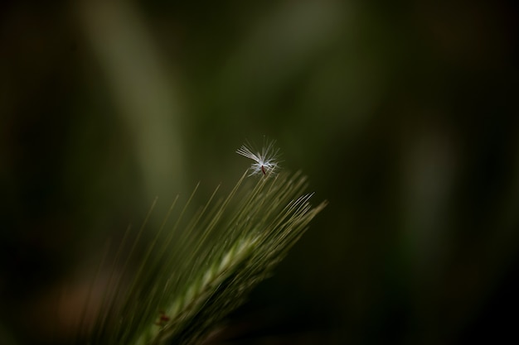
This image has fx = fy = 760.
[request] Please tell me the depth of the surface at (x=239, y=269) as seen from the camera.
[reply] 17.0 cm.
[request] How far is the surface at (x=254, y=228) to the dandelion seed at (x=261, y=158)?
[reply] 3.5 cm.
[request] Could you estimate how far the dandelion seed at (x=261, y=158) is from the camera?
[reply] 20.5 cm.
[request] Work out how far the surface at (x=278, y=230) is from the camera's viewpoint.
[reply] 17.6 cm.
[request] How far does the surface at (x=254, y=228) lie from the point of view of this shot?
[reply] 17.4 cm.
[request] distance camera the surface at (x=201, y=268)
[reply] 17.6 cm.
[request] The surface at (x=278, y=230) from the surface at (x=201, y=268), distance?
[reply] 2.0 cm.
